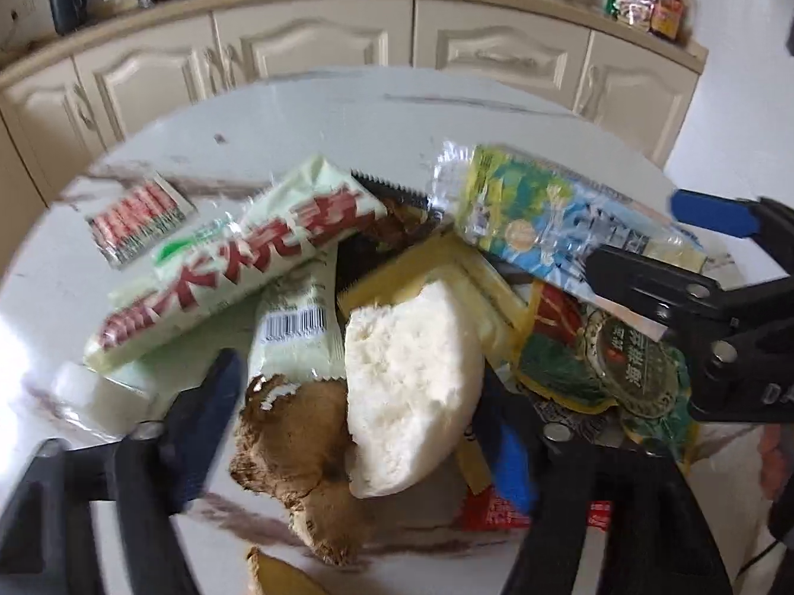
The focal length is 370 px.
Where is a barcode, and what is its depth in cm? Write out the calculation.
Location: (295, 323)
Opposite edges: (260, 329), (325, 320)
Apparent span = sqrt((325 - 260)^2 + (329 - 320)^2) = 66 px
Physical span ≈ 2.9 cm
Depth = focal length * physical span / apparent span = 370 * 2.9 / 66 = 16.3 cm
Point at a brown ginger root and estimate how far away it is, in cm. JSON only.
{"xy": [313, 440], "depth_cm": 11.2}
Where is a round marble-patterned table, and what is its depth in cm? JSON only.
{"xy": [325, 114], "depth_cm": 32.7}
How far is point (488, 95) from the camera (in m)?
0.354
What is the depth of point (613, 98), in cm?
64.0
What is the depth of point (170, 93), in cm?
73.1
